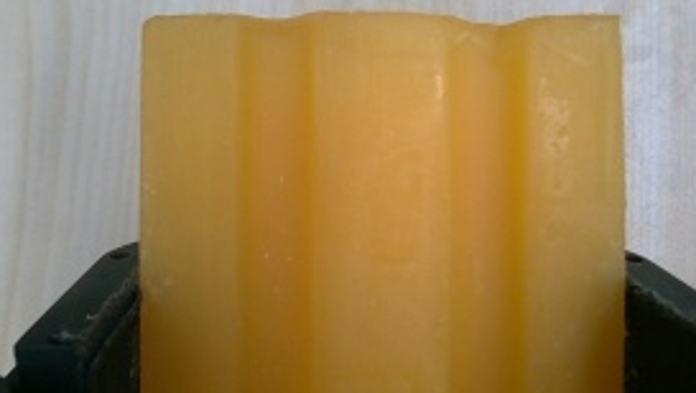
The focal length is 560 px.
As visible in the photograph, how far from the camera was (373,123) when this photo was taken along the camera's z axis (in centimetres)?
7.4

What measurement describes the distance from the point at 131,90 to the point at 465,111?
0.489 ft

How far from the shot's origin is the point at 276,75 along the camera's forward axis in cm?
7.7

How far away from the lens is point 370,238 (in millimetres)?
73

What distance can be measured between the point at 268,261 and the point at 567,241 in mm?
41

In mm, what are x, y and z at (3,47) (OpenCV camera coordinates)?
(-124, -53, 195)

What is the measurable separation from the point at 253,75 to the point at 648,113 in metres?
0.154

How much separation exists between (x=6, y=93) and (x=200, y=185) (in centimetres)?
15.9

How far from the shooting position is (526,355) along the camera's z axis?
76 mm

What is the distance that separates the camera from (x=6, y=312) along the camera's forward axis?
18.2 centimetres

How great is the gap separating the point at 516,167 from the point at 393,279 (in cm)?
2.3

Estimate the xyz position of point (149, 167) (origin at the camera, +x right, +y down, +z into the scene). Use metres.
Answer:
(-0.028, -0.004, 0.077)

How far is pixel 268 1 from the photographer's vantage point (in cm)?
19.5

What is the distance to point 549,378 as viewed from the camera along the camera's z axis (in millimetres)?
76

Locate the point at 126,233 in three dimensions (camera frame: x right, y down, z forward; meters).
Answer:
(-0.076, 0.013, 0.185)

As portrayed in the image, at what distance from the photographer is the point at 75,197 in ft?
0.613

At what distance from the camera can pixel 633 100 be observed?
0.186m

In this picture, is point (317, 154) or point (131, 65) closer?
point (317, 154)

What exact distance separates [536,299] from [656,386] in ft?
0.065

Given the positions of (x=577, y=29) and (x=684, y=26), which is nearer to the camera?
(x=577, y=29)
